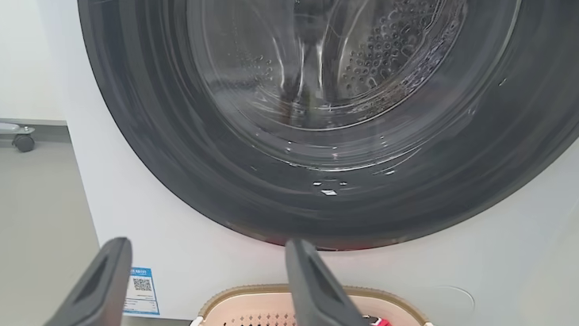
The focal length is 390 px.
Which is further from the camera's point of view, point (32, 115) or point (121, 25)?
point (32, 115)

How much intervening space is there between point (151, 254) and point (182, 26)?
0.30 metres

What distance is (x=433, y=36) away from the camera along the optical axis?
41.7 centimetres

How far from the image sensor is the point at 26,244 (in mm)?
713

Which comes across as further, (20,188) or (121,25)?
(20,188)

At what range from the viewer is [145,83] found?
375 mm

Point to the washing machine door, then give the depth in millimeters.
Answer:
(153, 106), 385 millimeters

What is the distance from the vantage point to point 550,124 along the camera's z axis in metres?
0.38

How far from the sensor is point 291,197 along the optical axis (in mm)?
433

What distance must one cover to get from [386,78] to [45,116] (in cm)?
100.6

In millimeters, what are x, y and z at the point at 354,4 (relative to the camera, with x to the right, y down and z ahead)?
(61, -154, 406)

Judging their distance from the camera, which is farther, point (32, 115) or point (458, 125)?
point (32, 115)

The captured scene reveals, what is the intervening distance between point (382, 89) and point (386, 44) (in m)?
0.05

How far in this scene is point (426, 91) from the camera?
442 mm

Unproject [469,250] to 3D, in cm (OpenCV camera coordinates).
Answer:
(21.6, 10.7, 51.2)

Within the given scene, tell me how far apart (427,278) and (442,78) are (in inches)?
10.15

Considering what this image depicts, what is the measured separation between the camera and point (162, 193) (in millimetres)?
457

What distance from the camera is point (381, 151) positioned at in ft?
1.48
